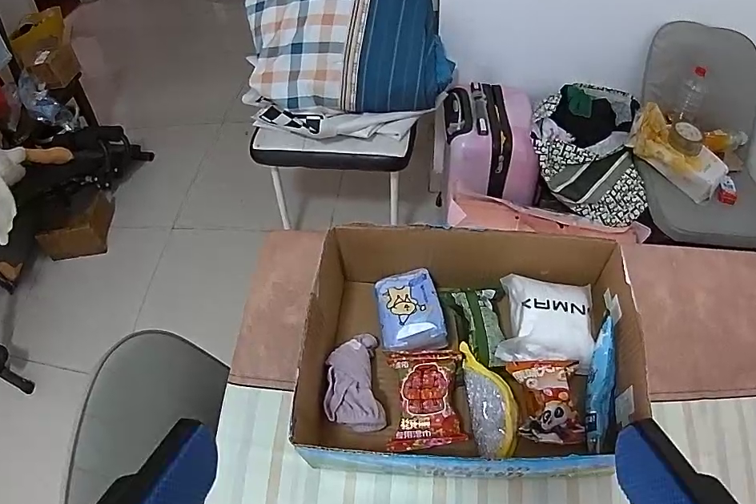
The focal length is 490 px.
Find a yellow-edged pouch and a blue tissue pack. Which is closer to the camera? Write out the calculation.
Yellow-edged pouch: pixel (488, 404), depth ≈ 49.2 cm
Blue tissue pack: pixel (408, 309), depth ≈ 56.9 cm
Depths: 49.2 < 56.9
Closer: yellow-edged pouch
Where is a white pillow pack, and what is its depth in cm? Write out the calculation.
Pixel: (551, 313)
Edges: (509, 317), (591, 328)
Size in the image = √((591 − 509)² + (328 − 317)²) = 83 px
Real size ≈ 9.5 cm
Depth = focal length × real size / size in the image = 490 × 9.5 / 83 = 56.1 cm
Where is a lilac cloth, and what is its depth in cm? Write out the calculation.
Pixel: (352, 393)
Edges: (346, 341), (357, 431)
Size in the image = √((357 − 346)² + (431 − 341)²) = 91 px
Real size ≈ 9.9 cm
Depth = focal length × real size / size in the image = 490 × 9.9 / 91 = 53.3 cm
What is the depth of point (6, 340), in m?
1.368
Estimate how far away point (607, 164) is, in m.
1.202
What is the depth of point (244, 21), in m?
2.557
